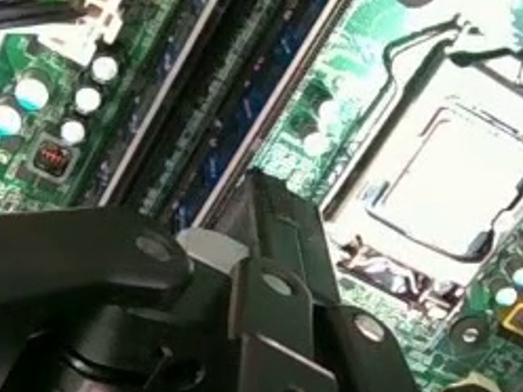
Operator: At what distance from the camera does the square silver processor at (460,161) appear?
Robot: 8.5 in
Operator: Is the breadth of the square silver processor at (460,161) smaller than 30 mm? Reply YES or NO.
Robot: NO
